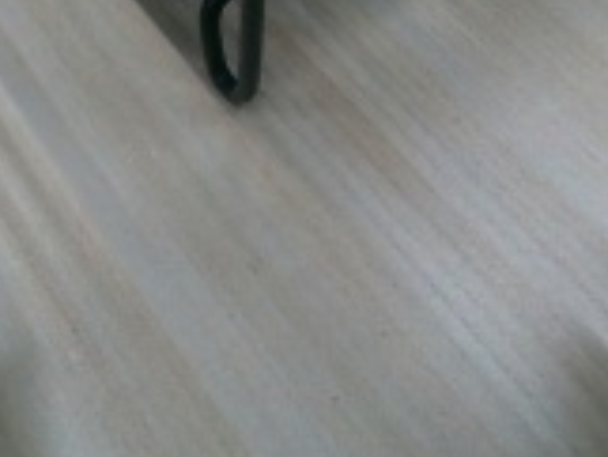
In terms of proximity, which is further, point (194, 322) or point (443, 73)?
point (443, 73)

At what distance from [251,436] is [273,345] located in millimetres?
12

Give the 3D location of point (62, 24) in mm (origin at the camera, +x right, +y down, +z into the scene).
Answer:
(-38, -32, 125)

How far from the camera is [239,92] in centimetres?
11.7

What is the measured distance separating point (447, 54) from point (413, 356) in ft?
0.161

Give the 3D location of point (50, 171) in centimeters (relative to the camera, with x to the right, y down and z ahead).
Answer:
(-3.6, -0.8, 11.3)

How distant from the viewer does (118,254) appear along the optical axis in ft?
0.352

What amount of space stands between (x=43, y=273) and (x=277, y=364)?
33 millimetres

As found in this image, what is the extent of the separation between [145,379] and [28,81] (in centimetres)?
5.0

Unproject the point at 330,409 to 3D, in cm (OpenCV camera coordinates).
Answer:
(0.3, 2.2, 10.0)

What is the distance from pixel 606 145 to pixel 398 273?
3.7 cm

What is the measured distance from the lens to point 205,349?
0.102 m

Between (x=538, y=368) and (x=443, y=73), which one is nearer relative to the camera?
(x=538, y=368)

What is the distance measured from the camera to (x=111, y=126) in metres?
0.117

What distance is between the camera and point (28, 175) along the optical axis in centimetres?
11.2

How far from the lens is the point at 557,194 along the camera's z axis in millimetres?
117

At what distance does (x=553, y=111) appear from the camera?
0.123 metres

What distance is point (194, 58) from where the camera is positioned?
124 millimetres

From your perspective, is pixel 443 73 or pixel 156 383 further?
pixel 443 73

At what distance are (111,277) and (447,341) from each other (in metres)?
0.044

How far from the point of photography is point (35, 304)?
10.3 centimetres
